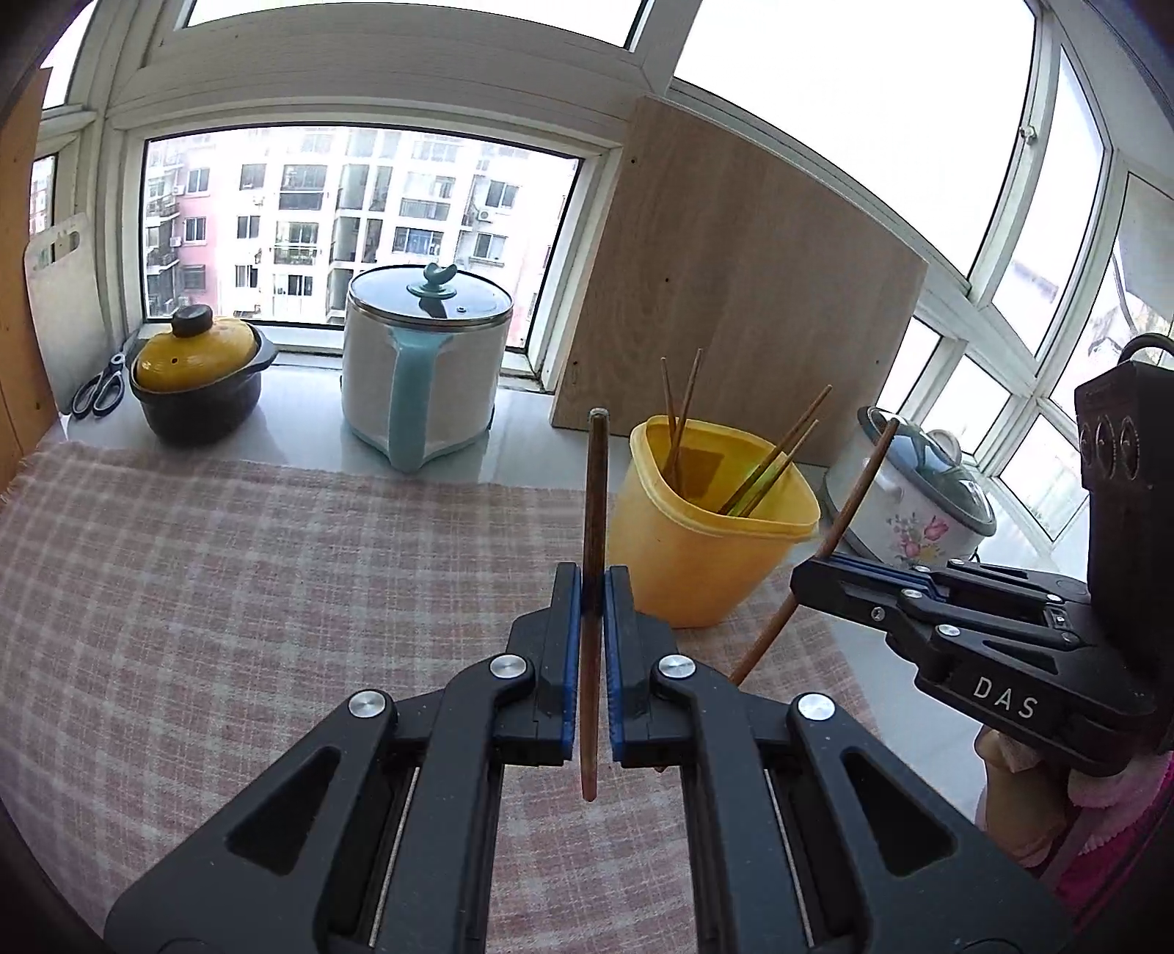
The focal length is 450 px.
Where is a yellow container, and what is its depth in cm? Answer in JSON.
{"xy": [695, 564], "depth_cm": 29.2}
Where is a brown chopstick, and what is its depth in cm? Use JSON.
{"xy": [596, 465], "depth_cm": 11.7}
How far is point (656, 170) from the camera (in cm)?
41.4
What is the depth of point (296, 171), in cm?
38.6
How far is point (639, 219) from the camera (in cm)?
44.1
